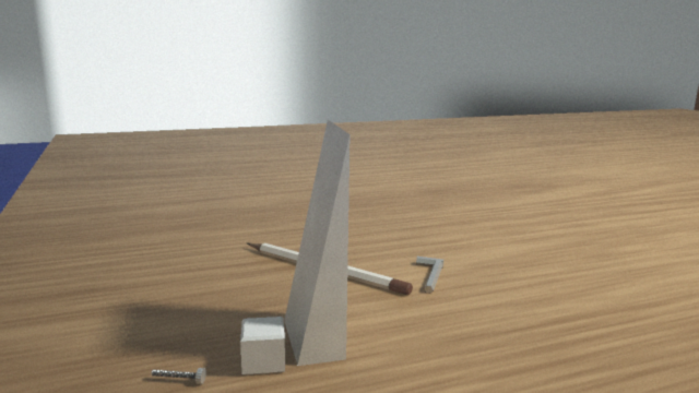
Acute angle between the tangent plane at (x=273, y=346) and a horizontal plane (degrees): 90
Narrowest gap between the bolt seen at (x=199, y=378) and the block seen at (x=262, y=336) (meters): 0.017
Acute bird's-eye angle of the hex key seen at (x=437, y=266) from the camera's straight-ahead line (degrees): 17
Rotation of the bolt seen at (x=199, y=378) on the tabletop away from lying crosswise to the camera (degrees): 5
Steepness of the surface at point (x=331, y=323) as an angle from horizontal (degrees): 90
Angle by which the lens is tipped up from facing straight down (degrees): 74
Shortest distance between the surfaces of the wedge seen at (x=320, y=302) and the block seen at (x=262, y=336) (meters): 0.005
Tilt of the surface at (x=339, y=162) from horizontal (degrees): 79
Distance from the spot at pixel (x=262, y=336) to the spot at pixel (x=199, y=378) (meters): 0.034
